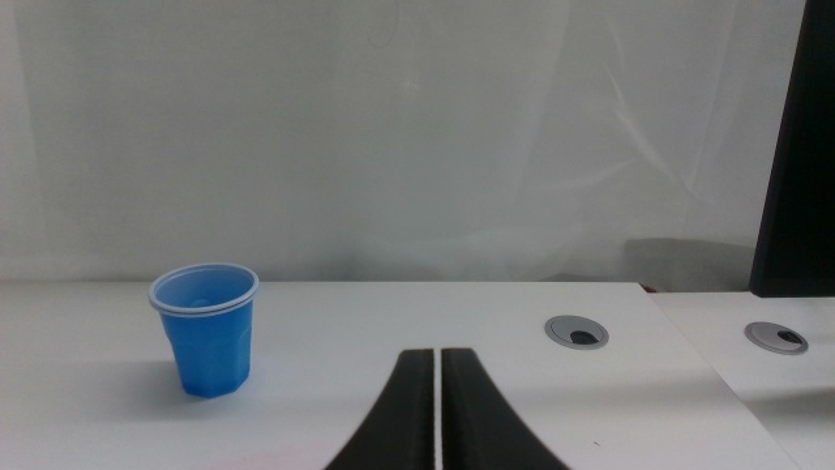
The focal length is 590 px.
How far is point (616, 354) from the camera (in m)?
0.505
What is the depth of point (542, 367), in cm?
48.0
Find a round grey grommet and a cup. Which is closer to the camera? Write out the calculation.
Round grey grommet: pixel (576, 332), depth ~ 53.7 cm
Cup: pixel (201, 295), depth ~ 44.5 cm
Compare the depths: 44.5 < 53.7
Answer: cup
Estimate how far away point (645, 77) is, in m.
0.595
